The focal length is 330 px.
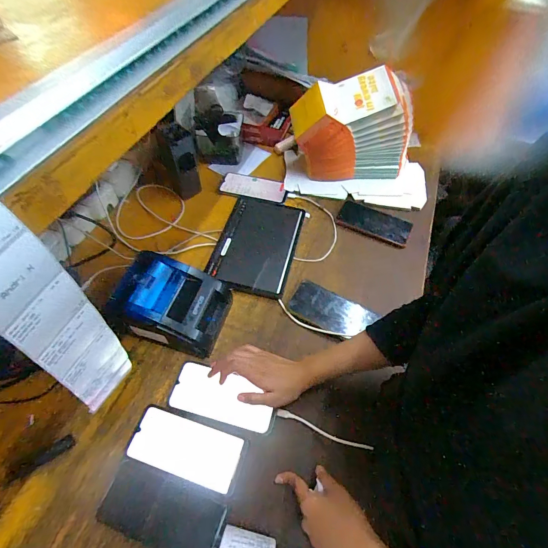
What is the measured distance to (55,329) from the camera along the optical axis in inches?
10.70

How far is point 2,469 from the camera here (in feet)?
1.551

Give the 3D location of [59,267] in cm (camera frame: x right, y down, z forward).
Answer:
(-17.0, -0.5, 26.0)

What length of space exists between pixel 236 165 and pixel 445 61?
0.565 metres

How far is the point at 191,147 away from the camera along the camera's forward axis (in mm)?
695

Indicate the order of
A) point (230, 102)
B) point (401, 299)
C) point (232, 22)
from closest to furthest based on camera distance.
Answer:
point (232, 22) → point (401, 299) → point (230, 102)

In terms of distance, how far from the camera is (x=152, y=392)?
0.534m

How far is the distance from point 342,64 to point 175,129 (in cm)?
62.0

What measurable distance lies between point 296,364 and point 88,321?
303mm

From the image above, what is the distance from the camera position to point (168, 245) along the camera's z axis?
0.707 m

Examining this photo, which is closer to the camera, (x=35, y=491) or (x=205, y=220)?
(x=35, y=491)

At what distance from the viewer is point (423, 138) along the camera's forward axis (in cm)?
89.1

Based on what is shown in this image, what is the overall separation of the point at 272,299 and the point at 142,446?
31.8cm

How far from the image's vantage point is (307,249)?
0.711 metres

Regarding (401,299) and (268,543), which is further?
(401,299)

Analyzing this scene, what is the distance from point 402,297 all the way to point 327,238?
203 mm

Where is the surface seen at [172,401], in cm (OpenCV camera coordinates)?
(-16.2, 20.2, 52.2)

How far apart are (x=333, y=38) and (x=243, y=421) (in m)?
0.939

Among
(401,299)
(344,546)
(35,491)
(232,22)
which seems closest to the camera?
(344,546)

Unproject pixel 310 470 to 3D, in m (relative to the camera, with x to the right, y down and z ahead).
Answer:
(0.052, 0.283, 0.474)

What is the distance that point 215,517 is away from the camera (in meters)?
0.439

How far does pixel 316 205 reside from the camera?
78.4cm

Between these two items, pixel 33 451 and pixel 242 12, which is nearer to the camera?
pixel 242 12
